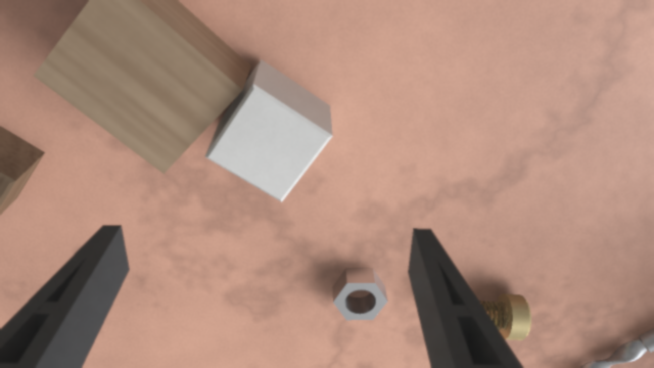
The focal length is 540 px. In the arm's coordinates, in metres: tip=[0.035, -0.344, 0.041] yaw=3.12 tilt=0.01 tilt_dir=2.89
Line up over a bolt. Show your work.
Bolt: at (510, 315)
Going straight down, the gripper lands at: (279, 162)
Gap right in the picture ≈ 0.092 m
Gap up in the picture ≈ -0.075 m
Picture right, in the arm's axes = (cos(yaw), sin(yaw)) = (cos(3.12), sin(3.12)) = (-1.000, 0.022)
Picture up, in the arm's axes = (-sin(yaw), cos(yaw)) = (-0.022, -1.000)
Move = gap right × picture right + gap up × picture up = 0.092 × (-1.000, 0.022) + (-0.075) × (-0.022, -1.000) = (-0.090, 0.077) m
New position = tip + move = (0.035, -0.344) + (-0.090, 0.077) = (-0.055, -0.267) m
Length of the move = √((-0.090)² + 0.077²) = 0.118 m
Lined up to begin with (within 0.02 m)? 0.118 ≥ 0.02, so no
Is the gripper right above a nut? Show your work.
Nut: at (359, 304)
Going straight down, the gripper lands at: (279, 162)
Gap right in the picture ≈ 0.031 m
Gap up in the picture ≈ -0.077 m
Picture right, in the arm's axes = (cos(yaw), sin(yaw)) = (cos(3.12), sin(3.12)) = (-1.000, 0.022)
Picture up, in the arm's axes = (-sin(yaw), cos(yaw)) = (-0.022, -1.000)
Move = gap right × picture right + gap up × picture up = 0.031 × (-1.000, 0.022) + (-0.077) × (-0.022, -1.000) = (-0.029, 0.078) m
New position = tip + move = (0.035, -0.344) + (-0.029, 0.078) = (0.006, -0.266) m
Length of the move = √((-0.029)² + 0.078²) = 0.083 m
Lined up (within 0.02 m)? 0.083 ≥ 0.02, so no
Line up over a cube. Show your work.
Cube: at (271, 132)
Going straight down, the gripper lands at: (279, 162)
Gap right in the picture ≈ -0.002 m
Gap up in the picture ≈ 0.010 m
Picture right, in the arm's axes = (cos(yaw), sin(yaw)) = (cos(3.12), sin(3.12)) = (-1.000, 0.022)
Picture up, in the arm's axes = (-sin(yaw), cos(yaw)) = (-0.022, -1.000)
Move = gap right × picture right + gap up × picture up = -0.002 × (-1.000, 0.022) + 0.010 × (-0.022, -1.000) = (0.002, -0.010) m
New position = tip + move = (0.035, -0.344) + (0.002, -0.010) = (0.037, -0.354) m
Length of the move = √(0.002² + (-0.010)²) = 0.010 m
Lined up to begin with (within 0.02 m)? 0.010 < 0.02, so yes
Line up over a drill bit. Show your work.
Drill bit: at (626, 352)
Going straight down, the gripper lands at: (279, 162)
Gap right in the picture ≈ 0.153 m
Gap up in the picture ≈ -0.105 m
Picture right, in the arm's axes = (cos(yaw), sin(yaw)) = (cos(3.12), sin(3.12)) = (-1.000, 0.022)
Picture up, in the arm's axes = (-sin(yaw), cos(yaw)) = (-0.022, -1.000)
Move = gap right × picture right + gap up × picture up = 0.153 × (-1.000, 0.022) + (-0.105) × (-0.022, -1.000) = (-0.151, 0.108) m
New position = tip + move = (0.035, -0.344) + (-0.151, 0.108) = (-0.116, -0.236) m
Length of the move = √((-0.151)² + 0.108²) = 0.186 m
Lined up to begin with (within 0.02 m)? 0.186 ≥ 0.02, so no
